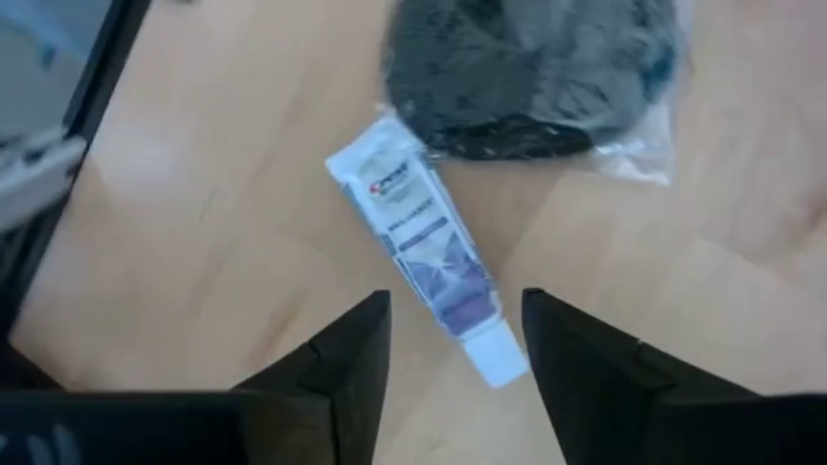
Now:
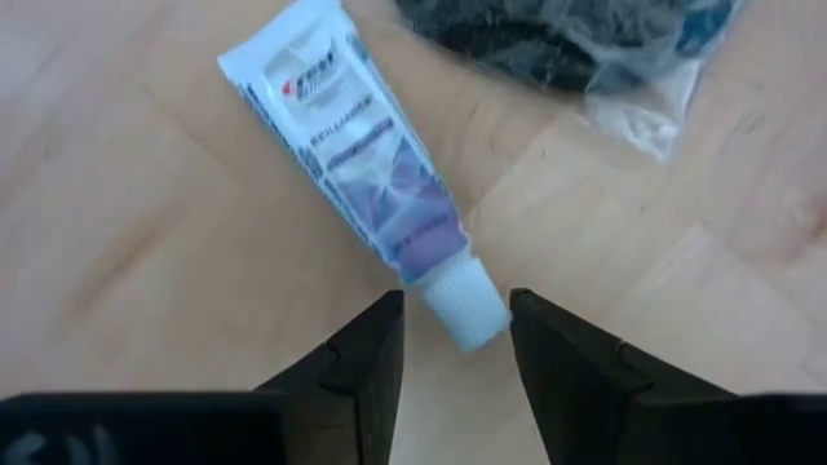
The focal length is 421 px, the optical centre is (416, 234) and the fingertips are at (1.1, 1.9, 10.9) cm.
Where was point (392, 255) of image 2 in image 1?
[442, 318]
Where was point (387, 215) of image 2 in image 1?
[439, 289]
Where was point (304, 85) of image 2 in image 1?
[385, 186]
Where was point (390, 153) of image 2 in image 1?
[444, 243]
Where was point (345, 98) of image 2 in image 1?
[414, 198]
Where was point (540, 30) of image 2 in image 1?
[534, 127]
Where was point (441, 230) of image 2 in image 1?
[477, 302]
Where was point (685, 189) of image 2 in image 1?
[686, 204]
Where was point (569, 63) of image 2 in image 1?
[564, 138]
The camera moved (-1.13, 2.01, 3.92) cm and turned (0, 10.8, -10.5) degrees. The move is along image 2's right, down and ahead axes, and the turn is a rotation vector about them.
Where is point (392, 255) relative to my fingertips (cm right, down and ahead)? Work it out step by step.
In image 1: (442, 318)
Lens distortion: small
With the camera's turn undone = (442, 318) rotated by (0, -10.8, 10.5) degrees = (347, 315)
Shift in y = 315 - 255 = 60 px
Pixels from centre = 315 - 234 = 81 px
Depth = (focal length · move down - pixels from centre · move ahead) / shift = (421 · 2.01 - 81 · 3.92) / 60 = (846.21 - 317.52) / 60 = 528.69 / 60 = 8.8 cm
Right of the camera = (x - centre x) · depth / focal length = (392 - 416) · 8.8 / 421 = -0.5 cm
Down from the camera = (y - centre y) · depth / focal length = (255 - 234) · 8.8 / 421 = 0.4 cm
Offset = (right, down, depth) - fingertips = (-0.5, 0.4, 8.8) - (1.1, 1.9, 10.9) = (-1.6, -1.5, -2.1) cm
Would the fingertips close on that exact spot? no
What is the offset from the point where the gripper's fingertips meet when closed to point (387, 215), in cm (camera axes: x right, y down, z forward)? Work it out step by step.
In image 1: (439, 289)
Lens distortion: small
With the camera's turn undone = (439, 289) rotated by (0, -10.8, 10.5) degrees = (349, 286)
Shift in y = 286 - 215 = 71 px
Pixels from centre = 286 - 234 = 52 px
Depth = (focal length · move down - pixels from centre · move ahead) / shift = (421 · 2.01 - 52 · 3.92) / 71 = (846.21 - 203.84) / 71 = 642.37 / 71 = 9.0 cm
Right of the camera = (x - centre x) · depth / focal length = (387 - 416) · 9.0 / 421 = -0.6 cm
Down from the camera = (y - centre y) · depth / focal length = (215 - 234) · 9.0 / 421 = -0.4 cm
Offset = (right, down, depth) - fingertips = (-0.6, -0.4, 9.0) - (1.1, 1.9, 10.9) = (-1.7, -2.3, -1.9) cm
Would the fingertips close on that exact spot? no
